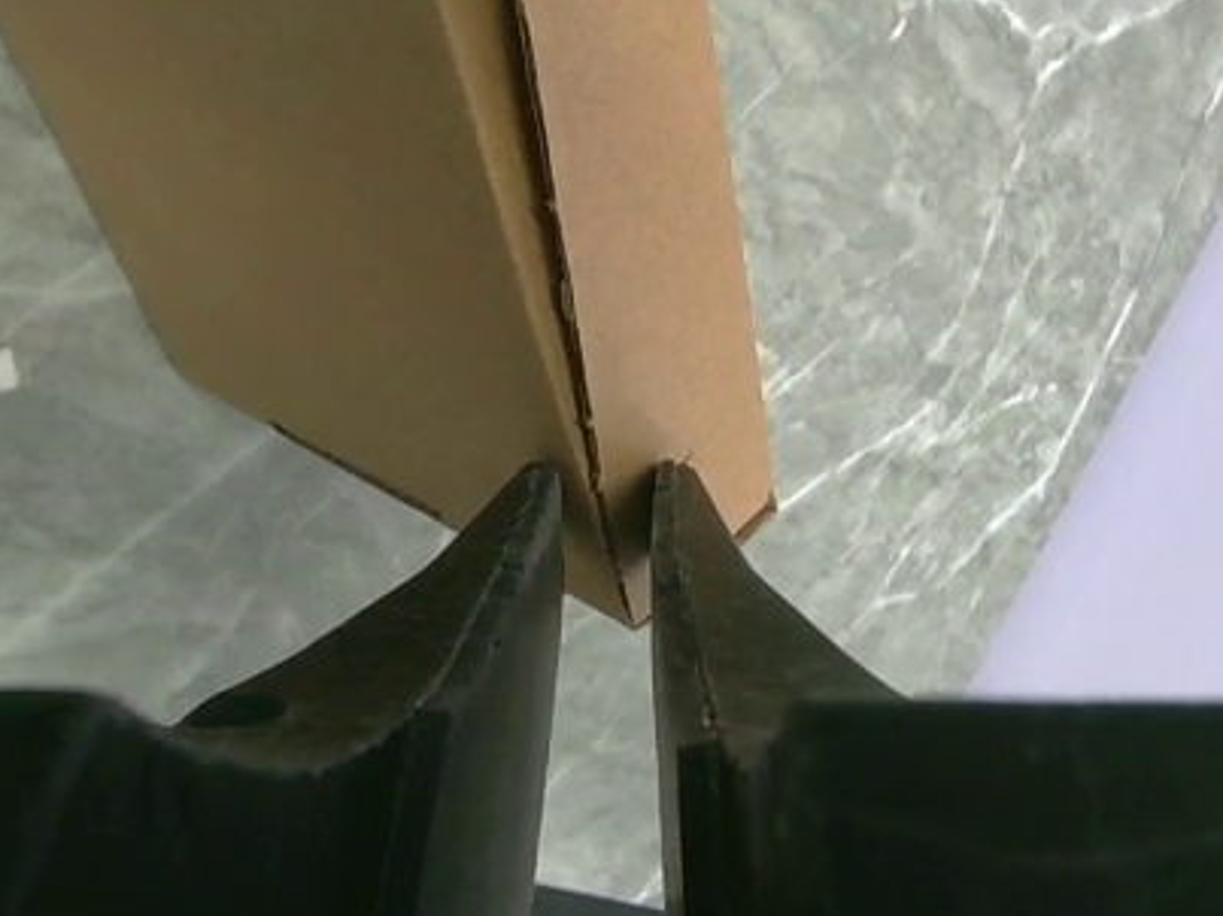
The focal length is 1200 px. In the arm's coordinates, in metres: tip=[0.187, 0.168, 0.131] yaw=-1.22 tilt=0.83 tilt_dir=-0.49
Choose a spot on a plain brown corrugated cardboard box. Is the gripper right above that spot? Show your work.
Plain brown corrugated cardboard box: pixel (389, 131)
Going straight down, the gripper lands at: (601, 492)
Offset right in the image ≈ -0.024 m
Offset up in the image ≈ 0.048 m
Image right, in the arm's axes = (cos(yaw), sin(yaw)) = (cos(-1.22), sin(-1.22)) = (0.344, -0.939)
Image up, in the arm's axes = (-sin(yaw), cos(yaw)) = (0.939, 0.344)
Move = offset right × image right + offset up × image up = -0.024 × (0.344, -0.939) + 0.048 × (0.939, 0.344) = (0.037, 0.039) m
Goal = tip + move = (0.187, 0.168) + (0.037, 0.039) = (0.224, 0.207) m
Length of the move = √(0.037² + 0.039²) = 0.054 m
Lined up (within 0.02 m)? 0.054 ≥ 0.02, so no
